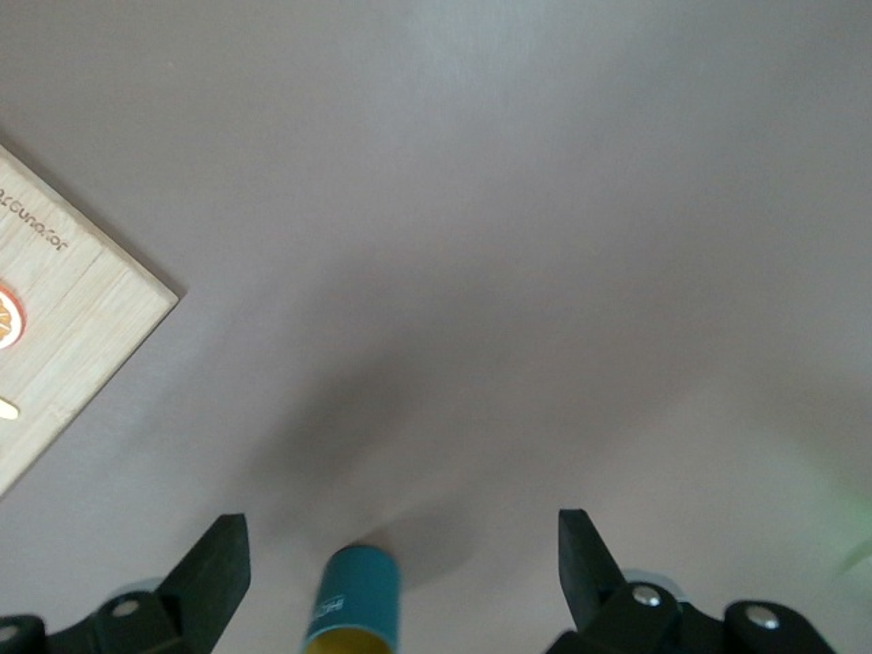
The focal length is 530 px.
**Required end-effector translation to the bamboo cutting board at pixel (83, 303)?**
0.269 m to the left / 0.051 m up / 0.261 m forward.

